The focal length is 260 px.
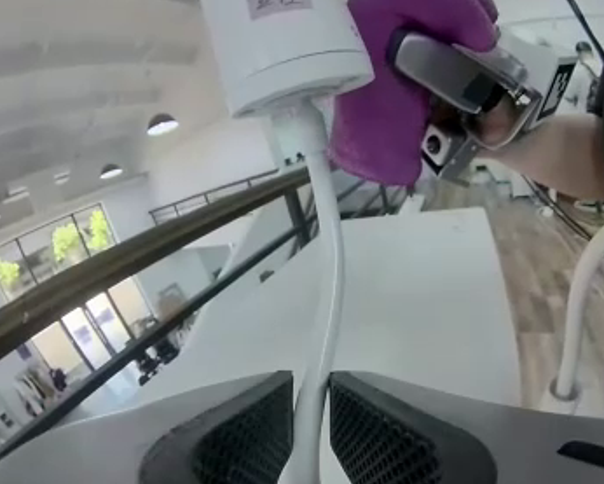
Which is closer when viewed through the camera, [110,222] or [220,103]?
[220,103]

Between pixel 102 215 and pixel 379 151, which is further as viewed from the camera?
pixel 102 215

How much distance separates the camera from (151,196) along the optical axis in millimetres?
8000

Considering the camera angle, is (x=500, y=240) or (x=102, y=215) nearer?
(x=500, y=240)

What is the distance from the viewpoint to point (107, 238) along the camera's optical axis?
22.948 ft

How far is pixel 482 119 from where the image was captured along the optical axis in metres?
0.177

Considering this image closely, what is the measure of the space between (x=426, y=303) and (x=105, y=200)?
29.161 ft

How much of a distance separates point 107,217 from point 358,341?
8858 mm

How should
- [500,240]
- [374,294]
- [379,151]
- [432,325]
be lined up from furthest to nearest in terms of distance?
[500,240], [374,294], [432,325], [379,151]

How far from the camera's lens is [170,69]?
4827mm

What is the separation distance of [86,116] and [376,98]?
693.1 cm

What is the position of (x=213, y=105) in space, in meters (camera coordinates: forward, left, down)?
(5.454, 2.005, -3.082)

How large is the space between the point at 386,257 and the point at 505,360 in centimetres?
43.6

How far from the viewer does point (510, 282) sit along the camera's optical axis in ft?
5.821

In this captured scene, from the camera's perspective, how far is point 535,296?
1535 millimetres

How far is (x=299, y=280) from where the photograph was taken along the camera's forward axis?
763 millimetres

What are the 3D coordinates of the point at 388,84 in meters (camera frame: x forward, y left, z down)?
(0.136, -0.050, -0.092)

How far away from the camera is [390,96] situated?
140mm

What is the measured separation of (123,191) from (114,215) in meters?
0.818

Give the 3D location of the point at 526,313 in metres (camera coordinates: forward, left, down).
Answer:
(1.447, -1.547, 0.495)

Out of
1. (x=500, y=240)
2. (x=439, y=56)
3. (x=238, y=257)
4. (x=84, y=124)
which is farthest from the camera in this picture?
(x=84, y=124)

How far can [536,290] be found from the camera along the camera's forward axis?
156.5 centimetres

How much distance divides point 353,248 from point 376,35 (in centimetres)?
75.0
